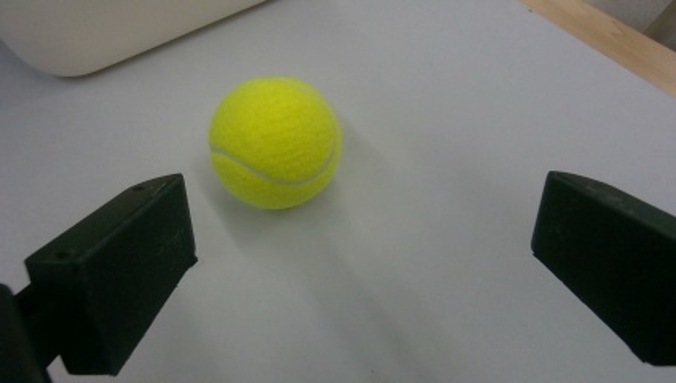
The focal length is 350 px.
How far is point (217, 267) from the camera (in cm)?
18.1
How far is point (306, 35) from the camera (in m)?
0.278
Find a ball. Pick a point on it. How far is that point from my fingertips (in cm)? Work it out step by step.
Where the fingertips would meet: pixel (364, 211), depth: about 11.2 cm
Ball: pixel (275, 142), depth: about 15.2 cm
Forward = object depth - fingertip depth = 15.2 - 11.2 = 4.0 cm
Right of the fingertips: about -3.6 cm
Down from the fingertips: about -2.8 cm
Distance = sqrt(forward^2 + right^2 + down^2) = sqrt(4.0^2 + (-3.6)^2 + (-2.8)^2) = 6.1 cm
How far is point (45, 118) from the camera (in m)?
0.223
